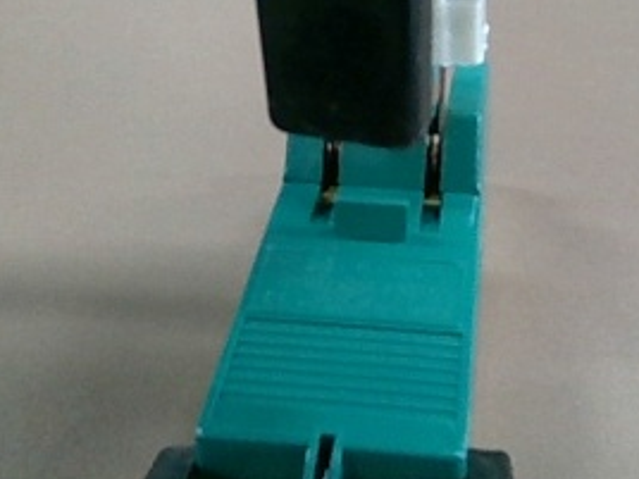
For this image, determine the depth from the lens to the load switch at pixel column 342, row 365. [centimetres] 15.7 centimetres.
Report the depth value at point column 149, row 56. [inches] 12.8 inches.
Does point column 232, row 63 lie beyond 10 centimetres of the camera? Yes.
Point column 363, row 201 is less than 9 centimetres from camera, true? No.
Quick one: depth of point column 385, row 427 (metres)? 0.147 metres.
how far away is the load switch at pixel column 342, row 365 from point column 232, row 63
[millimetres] 185 millimetres.
